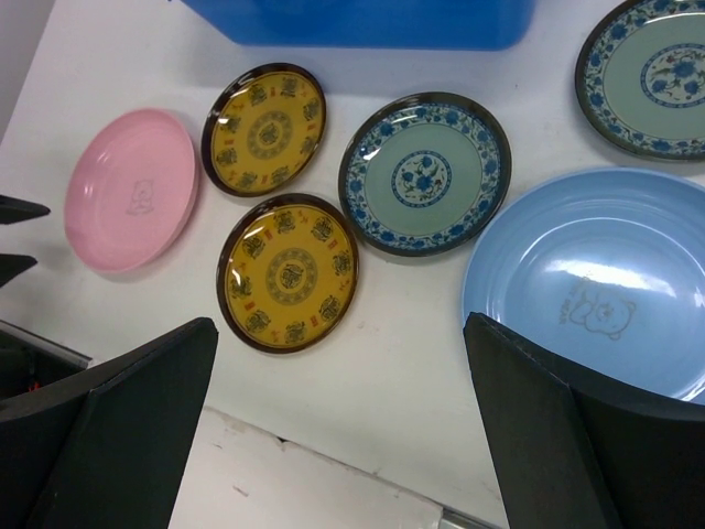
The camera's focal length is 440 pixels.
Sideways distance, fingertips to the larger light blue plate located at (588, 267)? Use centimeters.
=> I'd say 18.7 cm to the right.
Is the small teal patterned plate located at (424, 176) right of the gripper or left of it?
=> Pretty sure it's right.
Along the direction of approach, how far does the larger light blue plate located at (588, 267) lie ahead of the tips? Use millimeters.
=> 134 mm ahead.
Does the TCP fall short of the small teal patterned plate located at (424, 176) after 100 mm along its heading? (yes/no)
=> yes
